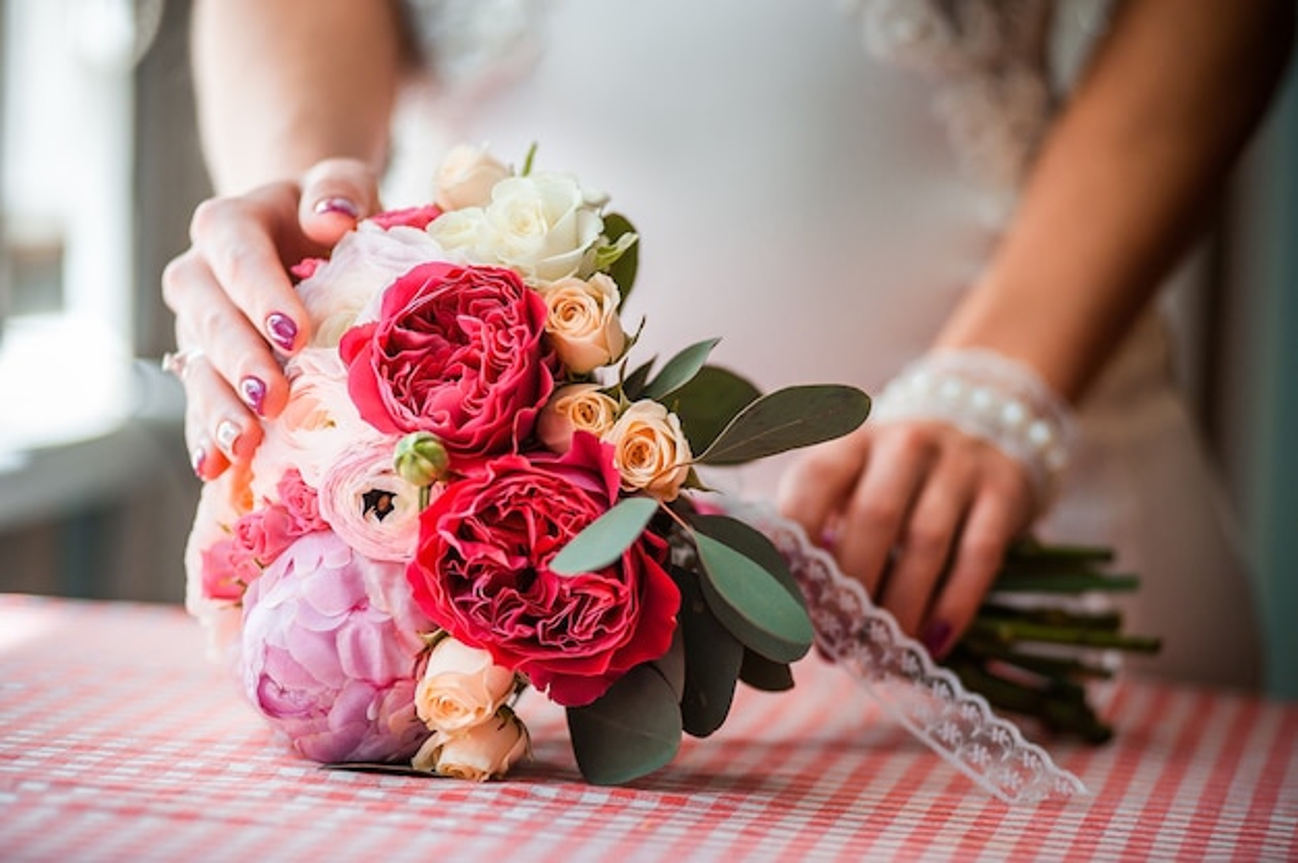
**Estimate the camera's range to the white beaded bracelet seen at <988, 409>. I need it in m. Format: JSON**
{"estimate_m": 1.06}

**Estimate the camera's range to the surface at <1193, 642>. I need it in m. Format: JSON**
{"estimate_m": 1.31}

**Estimate the camera's range to the bridal bouquet seen at <498, 503>. I need it in m. Format: JSON**
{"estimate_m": 0.77}

**Estimate the camera's range to the surface at <1147, 426>. I need it in m. Format: JSON**
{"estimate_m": 1.32}

**Estimate the camera's range to the surface at <484, 38>. I need it in m. Format: JSON**
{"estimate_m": 1.30}

**Estimate the camera's range to the surface at <778, 324>. I need it in m. Format: JSON**
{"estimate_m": 1.31}

**Determine the distance from the bridal bouquet seen at <498, 503> to the white beaded bracelet seen at <988, 409>. I need it in m. Format: JSON**
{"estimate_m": 0.36}

